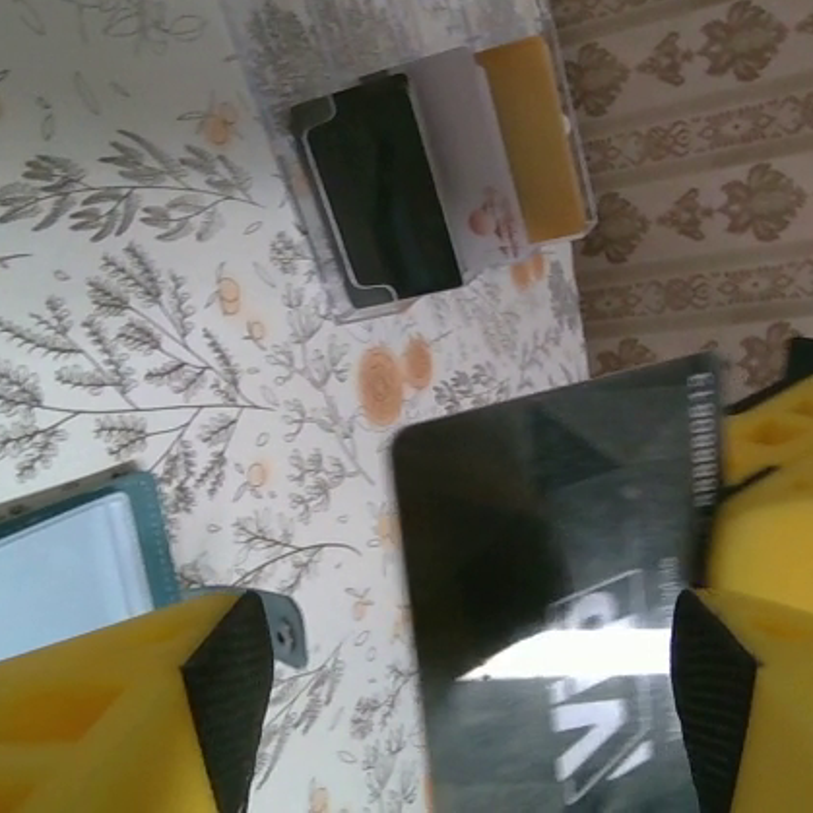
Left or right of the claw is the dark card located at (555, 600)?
right

